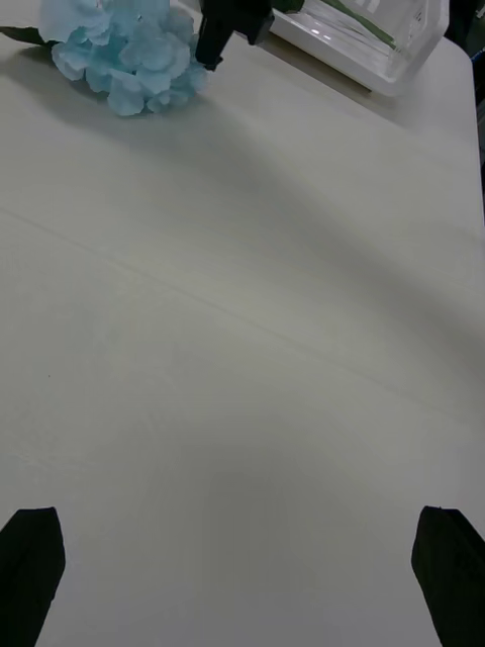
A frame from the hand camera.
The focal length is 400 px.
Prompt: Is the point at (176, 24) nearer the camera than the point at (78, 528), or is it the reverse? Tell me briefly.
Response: Looks like the point at (78, 528).

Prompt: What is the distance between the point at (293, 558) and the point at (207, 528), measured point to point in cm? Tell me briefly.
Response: 6.5 centimeters or so.

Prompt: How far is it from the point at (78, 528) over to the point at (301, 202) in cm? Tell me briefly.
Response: Estimated: 37.2 centimeters.

